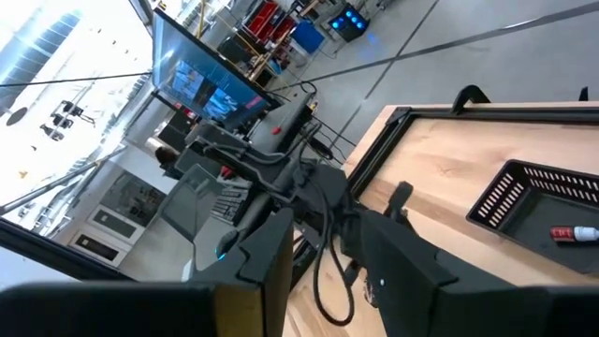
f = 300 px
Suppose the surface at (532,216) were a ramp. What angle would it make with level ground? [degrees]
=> 2°.
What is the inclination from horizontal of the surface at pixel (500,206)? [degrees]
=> 73°.
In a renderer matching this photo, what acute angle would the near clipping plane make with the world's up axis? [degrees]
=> 23°.
